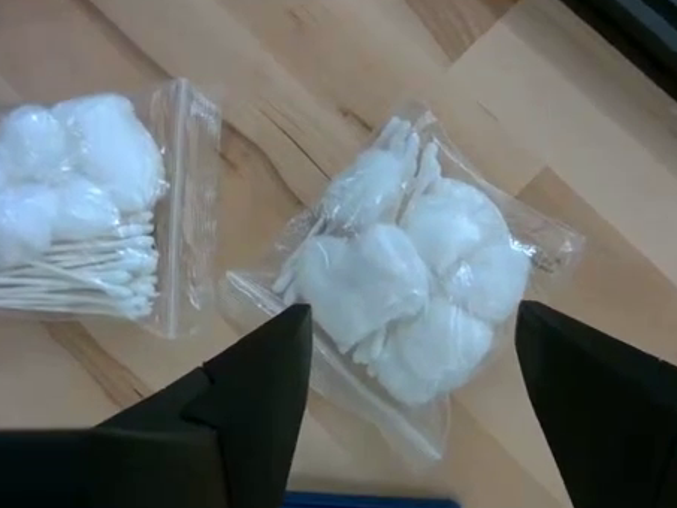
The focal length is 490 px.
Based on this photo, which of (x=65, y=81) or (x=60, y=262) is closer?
(x=60, y=262)

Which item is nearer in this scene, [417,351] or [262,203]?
[417,351]

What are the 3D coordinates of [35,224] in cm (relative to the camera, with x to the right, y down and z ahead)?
(-11.0, -1.1, 18.6)

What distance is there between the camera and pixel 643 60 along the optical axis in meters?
0.177

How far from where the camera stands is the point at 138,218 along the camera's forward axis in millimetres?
190

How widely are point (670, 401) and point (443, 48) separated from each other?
0.165 m

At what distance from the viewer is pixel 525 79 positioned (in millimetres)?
185

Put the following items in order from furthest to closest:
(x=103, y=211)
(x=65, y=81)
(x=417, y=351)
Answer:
(x=65, y=81), (x=103, y=211), (x=417, y=351)

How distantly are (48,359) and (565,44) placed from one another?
0.242 metres

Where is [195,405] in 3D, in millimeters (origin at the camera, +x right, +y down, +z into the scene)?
(-18, 19, 64)

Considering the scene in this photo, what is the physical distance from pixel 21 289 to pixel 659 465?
0.207m

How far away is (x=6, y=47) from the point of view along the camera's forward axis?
22.1 centimetres

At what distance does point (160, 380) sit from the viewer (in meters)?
0.198

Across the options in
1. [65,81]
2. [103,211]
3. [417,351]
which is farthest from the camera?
[65,81]

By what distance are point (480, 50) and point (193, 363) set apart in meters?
0.168

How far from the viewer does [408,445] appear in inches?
7.11

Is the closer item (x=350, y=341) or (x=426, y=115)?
(x=350, y=341)

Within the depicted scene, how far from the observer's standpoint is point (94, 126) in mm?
189

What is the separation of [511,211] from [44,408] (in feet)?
0.659

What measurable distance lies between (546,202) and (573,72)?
0.174 ft

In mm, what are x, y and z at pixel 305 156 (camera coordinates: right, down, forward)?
(-13, -39, 196)

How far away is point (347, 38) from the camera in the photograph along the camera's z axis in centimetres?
19.7

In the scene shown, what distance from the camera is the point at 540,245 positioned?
7.04 inches
